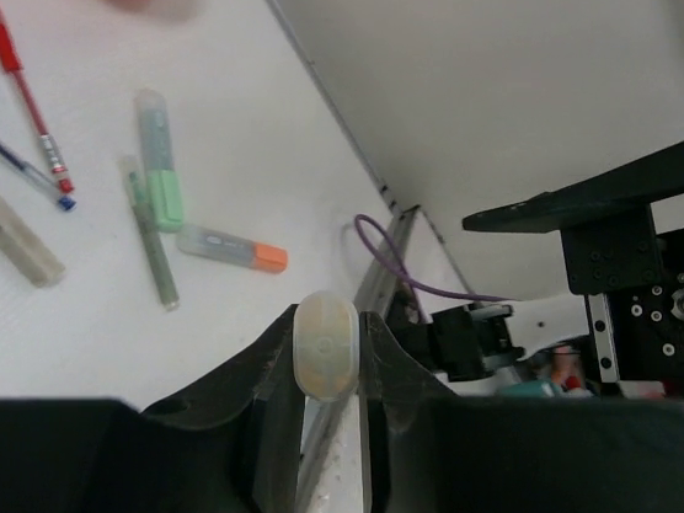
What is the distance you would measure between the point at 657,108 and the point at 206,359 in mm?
662

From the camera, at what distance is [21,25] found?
1.081 feet

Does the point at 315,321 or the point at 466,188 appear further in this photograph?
the point at 466,188

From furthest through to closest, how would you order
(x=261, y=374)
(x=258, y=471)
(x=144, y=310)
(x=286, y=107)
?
(x=286, y=107) > (x=144, y=310) > (x=261, y=374) > (x=258, y=471)

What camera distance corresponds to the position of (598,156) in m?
0.706

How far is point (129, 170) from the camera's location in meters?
0.365

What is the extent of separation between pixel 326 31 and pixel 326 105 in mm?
145

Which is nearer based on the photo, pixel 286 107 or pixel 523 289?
pixel 286 107

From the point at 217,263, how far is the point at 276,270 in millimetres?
65

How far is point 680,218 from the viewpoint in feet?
2.143

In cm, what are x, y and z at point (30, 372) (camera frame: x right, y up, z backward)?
(-17.4, -6.5, -26.8)

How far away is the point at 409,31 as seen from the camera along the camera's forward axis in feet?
2.278

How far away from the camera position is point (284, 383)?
0.094 metres

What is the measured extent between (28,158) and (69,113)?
0.166ft

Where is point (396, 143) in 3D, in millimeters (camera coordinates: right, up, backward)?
(91, 187, -796)

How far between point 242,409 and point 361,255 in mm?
543

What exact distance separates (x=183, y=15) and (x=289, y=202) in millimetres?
210

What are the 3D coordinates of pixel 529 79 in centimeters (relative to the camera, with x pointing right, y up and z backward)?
(26.7, 25.2, -67.9)

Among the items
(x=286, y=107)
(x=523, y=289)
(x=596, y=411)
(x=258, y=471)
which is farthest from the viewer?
(x=523, y=289)

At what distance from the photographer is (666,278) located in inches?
9.06

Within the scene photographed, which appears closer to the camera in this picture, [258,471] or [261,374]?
[258,471]

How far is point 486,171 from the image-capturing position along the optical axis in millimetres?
777

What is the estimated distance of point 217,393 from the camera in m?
0.081
